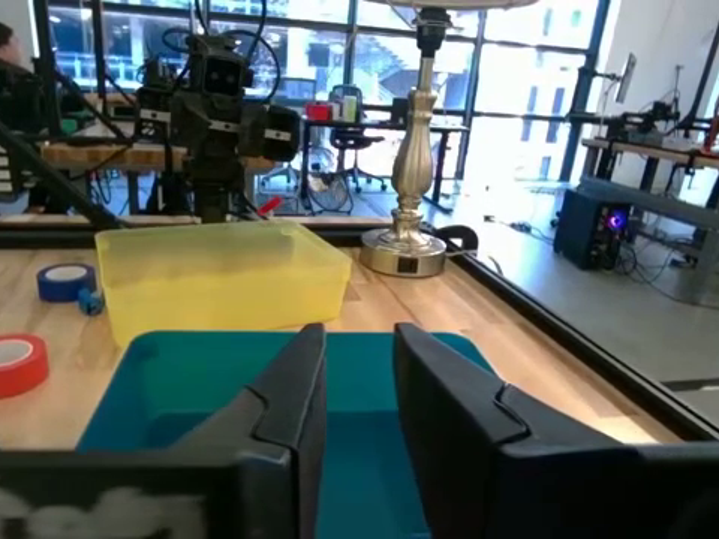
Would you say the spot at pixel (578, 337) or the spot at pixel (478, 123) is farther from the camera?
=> spot at pixel (478, 123)
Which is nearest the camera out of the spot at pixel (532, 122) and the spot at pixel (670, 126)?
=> spot at pixel (670, 126)
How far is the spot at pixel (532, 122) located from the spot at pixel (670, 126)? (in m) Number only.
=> 1.23
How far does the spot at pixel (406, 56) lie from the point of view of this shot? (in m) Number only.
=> 4.29
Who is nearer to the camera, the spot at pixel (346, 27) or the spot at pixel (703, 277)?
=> spot at pixel (703, 277)
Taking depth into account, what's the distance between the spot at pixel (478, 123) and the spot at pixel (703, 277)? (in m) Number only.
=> 2.21
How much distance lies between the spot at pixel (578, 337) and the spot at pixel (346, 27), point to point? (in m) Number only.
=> 4.23
